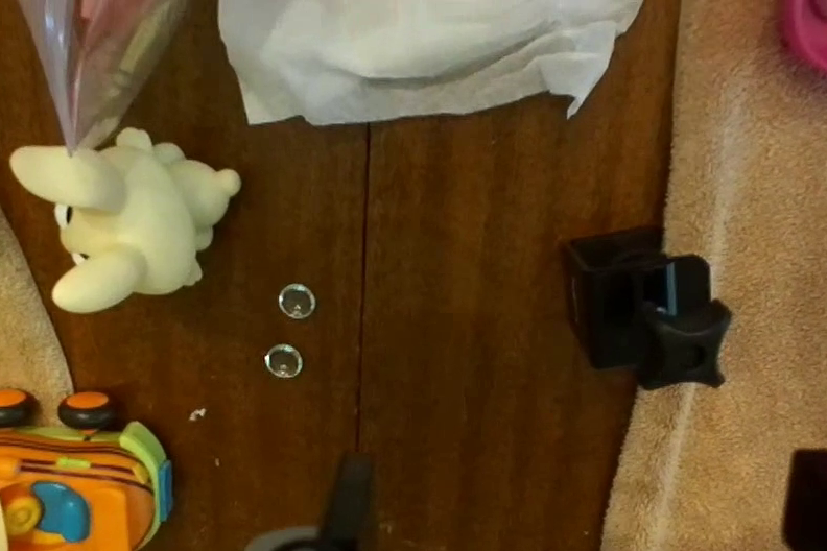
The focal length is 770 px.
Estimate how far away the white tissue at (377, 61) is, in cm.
35.1
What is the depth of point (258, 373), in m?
0.420
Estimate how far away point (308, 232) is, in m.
0.390
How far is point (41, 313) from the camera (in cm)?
39.4
